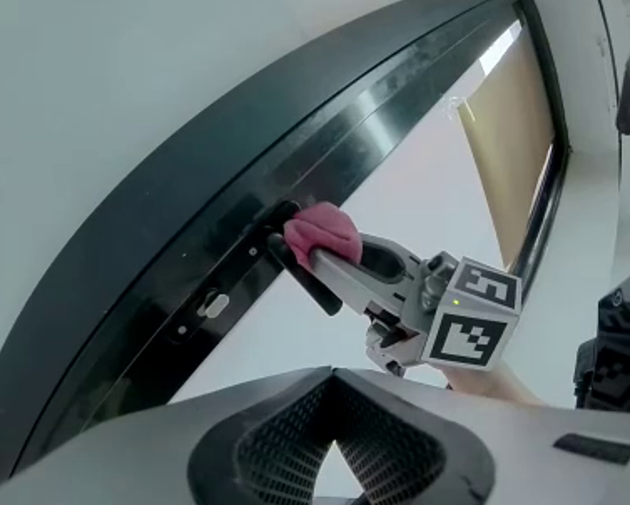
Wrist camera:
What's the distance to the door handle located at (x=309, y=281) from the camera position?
roughly 27.2 cm
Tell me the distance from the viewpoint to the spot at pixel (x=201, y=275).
roughly 24.5 cm
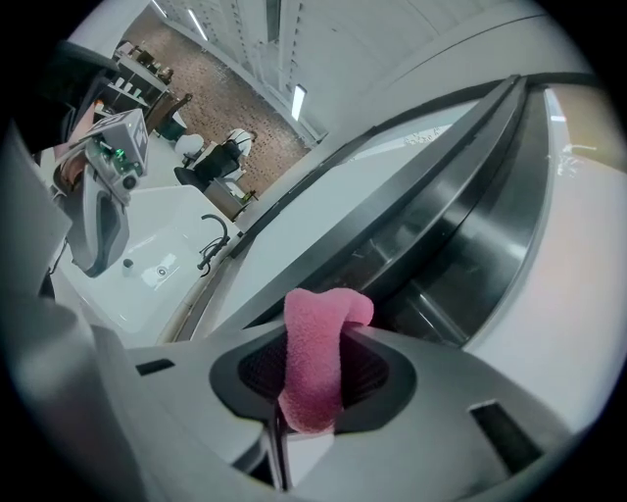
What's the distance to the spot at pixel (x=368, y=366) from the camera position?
roughly 6.6 cm
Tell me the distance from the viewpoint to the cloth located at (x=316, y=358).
roughly 7.8 cm
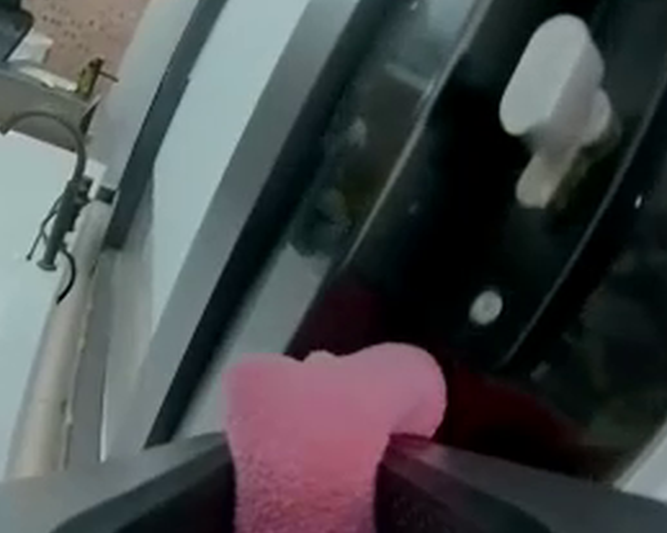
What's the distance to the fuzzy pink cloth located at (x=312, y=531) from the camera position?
roughly 8.2 cm
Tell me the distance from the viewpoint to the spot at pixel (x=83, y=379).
roughly 95.2 cm
